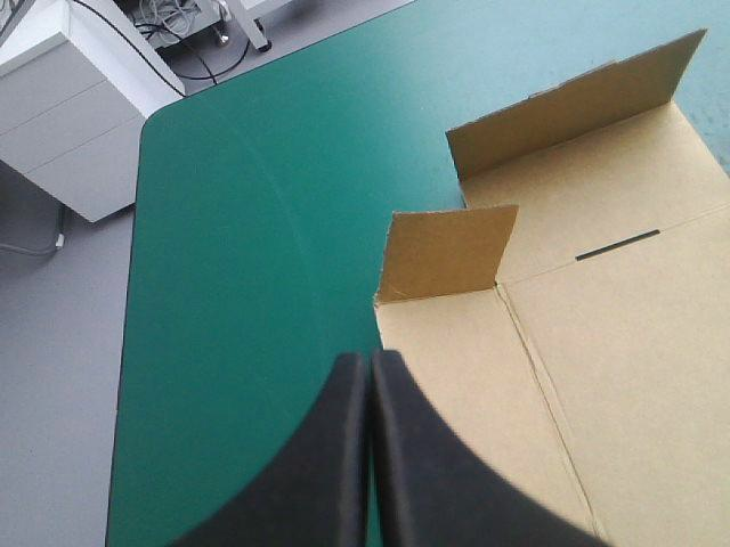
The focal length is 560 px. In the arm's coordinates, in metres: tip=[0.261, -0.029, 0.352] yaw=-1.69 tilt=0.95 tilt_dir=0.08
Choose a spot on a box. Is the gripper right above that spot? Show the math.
Box: pixel (553, 312)
Going straight down, the gripper lands at: (493, 526)
Gap right in the picture: about 0.063 m
Gap up in the picture: about 0.135 m
Picture right, in the arm's axes = (cos(yaw), sin(yaw)) = (cos(-1.69), sin(-1.69)) = (-0.119, -0.993)
Picture up, in the arm's axes = (-sin(yaw), cos(yaw)) = (0.993, -0.119)
Move = gap right * picture right + gap up * picture up = 0.063 * (-0.119, -0.993) + 0.135 * (0.993, -0.119) = (0.127, -0.079) m
Goal = tip + move = (0.261, -0.029) + (0.127, -0.079) = (0.388, -0.108) m
Length of the move = sqrt(0.127^2 + (-0.079)^2) = 0.150 m
Lined up (within 0.02 m)? 0.150 >= 0.02, so no
